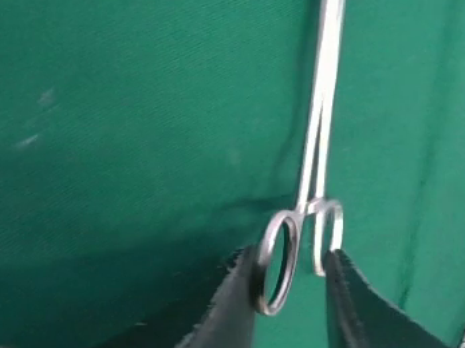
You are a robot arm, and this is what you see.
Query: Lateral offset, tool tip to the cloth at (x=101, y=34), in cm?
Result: Maybe 3.8 cm left.
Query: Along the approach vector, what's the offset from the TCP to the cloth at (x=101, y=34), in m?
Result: Estimated 0.011 m.
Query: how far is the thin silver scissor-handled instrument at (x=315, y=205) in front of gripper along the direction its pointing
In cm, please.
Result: That'd be 2.9 cm.
